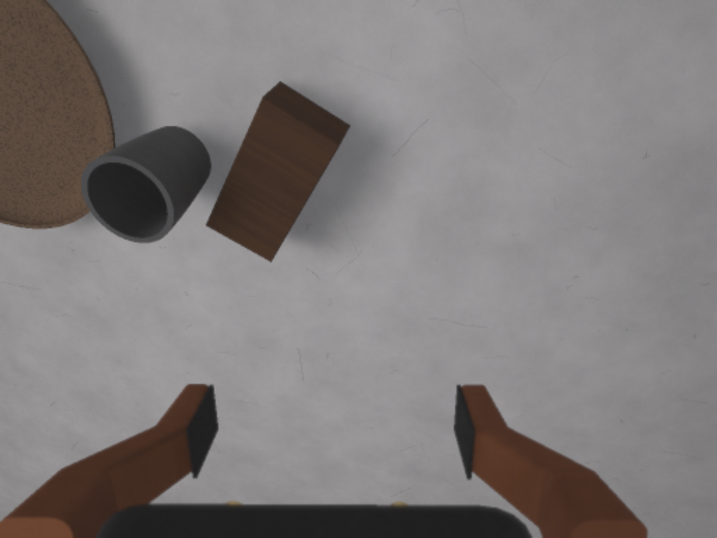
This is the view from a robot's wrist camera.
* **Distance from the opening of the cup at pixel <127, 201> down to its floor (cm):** 6
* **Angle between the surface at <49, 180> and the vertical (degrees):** 90
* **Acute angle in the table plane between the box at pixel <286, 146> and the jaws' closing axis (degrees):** 60
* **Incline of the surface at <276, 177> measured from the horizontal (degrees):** 0
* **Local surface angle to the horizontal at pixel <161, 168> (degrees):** 88
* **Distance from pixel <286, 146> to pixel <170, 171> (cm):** 7
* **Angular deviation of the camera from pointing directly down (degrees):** 36
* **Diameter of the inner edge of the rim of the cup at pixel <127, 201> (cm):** 5
